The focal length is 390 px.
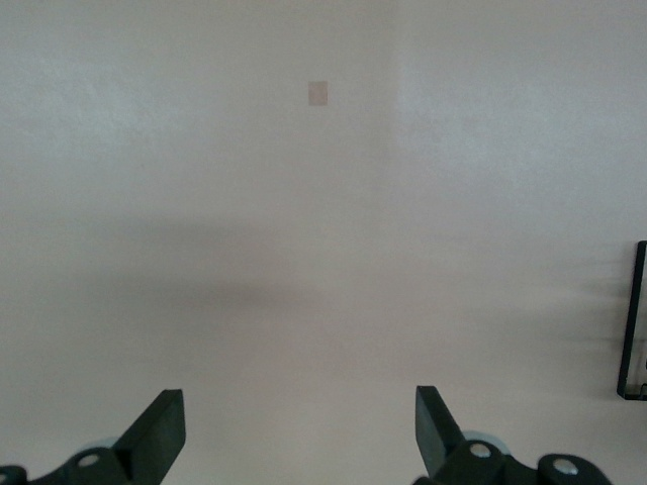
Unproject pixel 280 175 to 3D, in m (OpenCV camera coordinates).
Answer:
(-0.061, -0.095, 0.519)

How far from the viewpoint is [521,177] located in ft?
1.66

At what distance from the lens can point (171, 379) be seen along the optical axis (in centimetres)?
58.0

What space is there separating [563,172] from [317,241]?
33.3 cm

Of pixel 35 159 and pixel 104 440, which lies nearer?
pixel 35 159

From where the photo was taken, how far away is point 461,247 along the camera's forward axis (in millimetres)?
527

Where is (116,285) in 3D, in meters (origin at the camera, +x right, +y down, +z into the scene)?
(-0.300, 0.055, 0.557)

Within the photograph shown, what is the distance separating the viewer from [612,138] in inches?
19.43

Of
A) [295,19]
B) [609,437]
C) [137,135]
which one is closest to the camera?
[295,19]

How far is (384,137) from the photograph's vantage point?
505 millimetres

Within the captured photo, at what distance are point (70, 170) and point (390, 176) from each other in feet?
1.42

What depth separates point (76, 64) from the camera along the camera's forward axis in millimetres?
503

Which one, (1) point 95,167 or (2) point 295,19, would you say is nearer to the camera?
(2) point 295,19

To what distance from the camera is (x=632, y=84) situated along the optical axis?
48.1cm

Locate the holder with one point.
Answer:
(637,323)

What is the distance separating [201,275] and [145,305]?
9.7cm

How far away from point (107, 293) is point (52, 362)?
0.15 meters

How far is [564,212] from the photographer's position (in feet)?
1.68
